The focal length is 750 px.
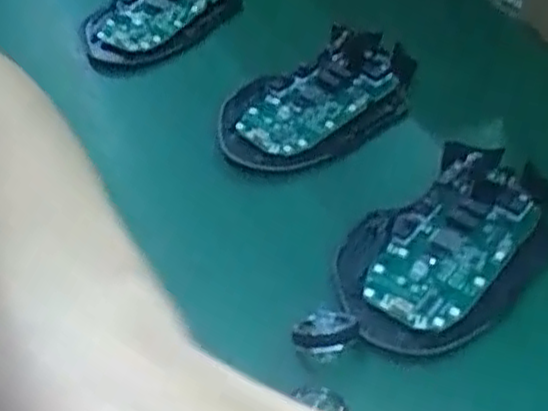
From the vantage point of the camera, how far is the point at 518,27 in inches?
16.88

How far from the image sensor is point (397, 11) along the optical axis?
58.1 centimetres

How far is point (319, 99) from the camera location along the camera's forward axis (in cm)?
38.9

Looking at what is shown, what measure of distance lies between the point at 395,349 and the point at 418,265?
39mm

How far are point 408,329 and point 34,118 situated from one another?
16.1 cm

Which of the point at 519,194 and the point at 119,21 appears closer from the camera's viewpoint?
the point at 519,194

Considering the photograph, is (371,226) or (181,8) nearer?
(371,226)

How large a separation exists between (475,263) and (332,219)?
0.231ft

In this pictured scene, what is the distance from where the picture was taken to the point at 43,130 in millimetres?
262

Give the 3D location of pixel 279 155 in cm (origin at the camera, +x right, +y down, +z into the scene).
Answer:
(0.3, -2.5, 37.0)

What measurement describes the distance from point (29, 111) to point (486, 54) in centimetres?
37.0

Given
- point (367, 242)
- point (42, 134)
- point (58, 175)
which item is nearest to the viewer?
point (58, 175)

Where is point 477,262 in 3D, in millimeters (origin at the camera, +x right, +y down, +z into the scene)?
(86, 24, 313)

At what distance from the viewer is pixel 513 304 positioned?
31.7cm

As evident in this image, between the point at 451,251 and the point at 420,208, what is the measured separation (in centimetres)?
2.7

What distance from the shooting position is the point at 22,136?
0.831 ft

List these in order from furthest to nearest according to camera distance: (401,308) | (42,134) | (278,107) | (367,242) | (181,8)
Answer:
(181,8)
(278,107)
(367,242)
(401,308)
(42,134)

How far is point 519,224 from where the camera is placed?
326 mm

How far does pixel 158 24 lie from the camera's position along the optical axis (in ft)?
1.447

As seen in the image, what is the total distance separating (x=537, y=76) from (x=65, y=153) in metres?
0.348

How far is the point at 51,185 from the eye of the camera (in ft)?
0.746

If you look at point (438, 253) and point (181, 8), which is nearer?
point (438, 253)

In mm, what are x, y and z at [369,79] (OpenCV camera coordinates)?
(50, -66, 396)
